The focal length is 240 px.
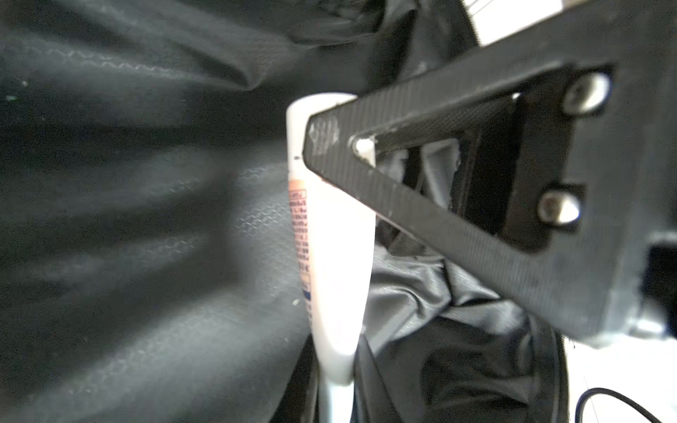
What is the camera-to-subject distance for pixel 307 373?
0.233ft

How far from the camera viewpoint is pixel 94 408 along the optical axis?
10.0 centimetres

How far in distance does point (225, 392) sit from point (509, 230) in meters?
0.150

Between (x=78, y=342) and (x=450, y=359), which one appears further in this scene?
(x=450, y=359)

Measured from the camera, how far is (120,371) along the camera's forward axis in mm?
107

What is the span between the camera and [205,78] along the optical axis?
14.9 cm

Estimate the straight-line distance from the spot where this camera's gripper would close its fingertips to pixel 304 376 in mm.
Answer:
26

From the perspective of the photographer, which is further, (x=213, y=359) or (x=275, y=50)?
(x=275, y=50)

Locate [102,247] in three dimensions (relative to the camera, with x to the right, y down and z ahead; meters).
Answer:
(-0.102, 0.015, 0.103)

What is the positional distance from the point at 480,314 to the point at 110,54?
0.307 m

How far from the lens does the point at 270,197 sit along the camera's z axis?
15.2 centimetres

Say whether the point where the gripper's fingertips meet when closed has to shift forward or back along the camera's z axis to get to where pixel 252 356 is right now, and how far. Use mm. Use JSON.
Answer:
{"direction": "forward", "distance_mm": 44}

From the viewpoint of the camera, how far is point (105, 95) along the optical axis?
4.72 inches

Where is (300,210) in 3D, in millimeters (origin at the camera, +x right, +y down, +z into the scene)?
(-12, 0, 76)

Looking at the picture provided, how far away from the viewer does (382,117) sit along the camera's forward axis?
0.062 metres

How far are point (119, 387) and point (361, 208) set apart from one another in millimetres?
132

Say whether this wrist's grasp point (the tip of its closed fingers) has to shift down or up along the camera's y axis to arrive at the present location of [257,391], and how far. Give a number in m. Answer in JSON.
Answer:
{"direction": "down", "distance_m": 0.043}

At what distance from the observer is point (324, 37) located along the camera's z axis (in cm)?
18.4

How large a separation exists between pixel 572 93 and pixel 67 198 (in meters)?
0.164

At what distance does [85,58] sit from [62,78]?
0.043ft

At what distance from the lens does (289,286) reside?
159mm

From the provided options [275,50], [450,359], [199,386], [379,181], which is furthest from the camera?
[450,359]

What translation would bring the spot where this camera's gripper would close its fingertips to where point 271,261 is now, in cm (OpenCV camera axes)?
(-4.2, -2.0, 6.0)

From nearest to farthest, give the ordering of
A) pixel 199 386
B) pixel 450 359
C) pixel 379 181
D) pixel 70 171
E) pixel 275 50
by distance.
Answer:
pixel 379 181, pixel 70 171, pixel 199 386, pixel 275 50, pixel 450 359

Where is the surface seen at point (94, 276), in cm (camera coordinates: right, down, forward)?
(-10.5, 2.7, 10.2)

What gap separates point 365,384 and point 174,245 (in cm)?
11.0

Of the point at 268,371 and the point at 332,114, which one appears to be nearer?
the point at 332,114
